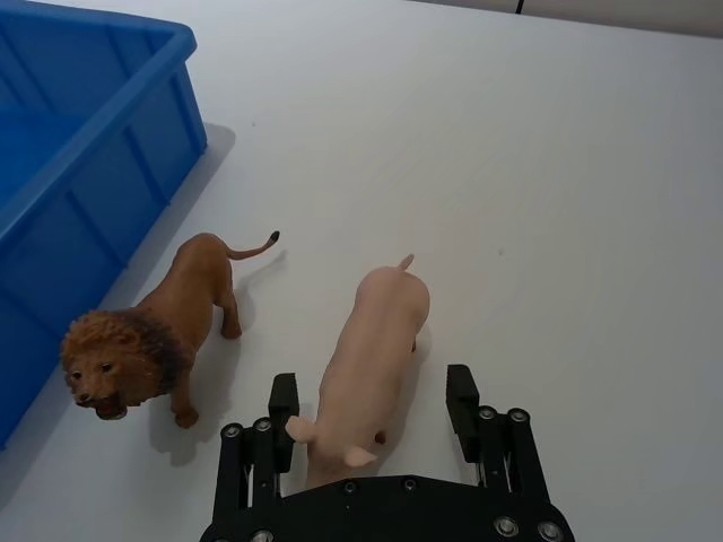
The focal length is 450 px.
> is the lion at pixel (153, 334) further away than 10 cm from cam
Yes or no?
Yes
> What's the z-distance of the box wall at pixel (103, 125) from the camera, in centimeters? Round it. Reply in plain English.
The distance from the camera to the box wall at pixel (103, 125) is 19 cm.
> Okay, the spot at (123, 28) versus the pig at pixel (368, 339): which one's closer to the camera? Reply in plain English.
For the spot at (123, 28) versus the pig at pixel (368, 339), closer to the camera is the pig at pixel (368, 339).
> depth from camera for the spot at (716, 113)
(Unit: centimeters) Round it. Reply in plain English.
The depth of the spot at (716, 113) is 32 cm.
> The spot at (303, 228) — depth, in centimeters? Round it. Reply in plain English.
Seen from the camera, the spot at (303, 228) lies at a depth of 25 cm.
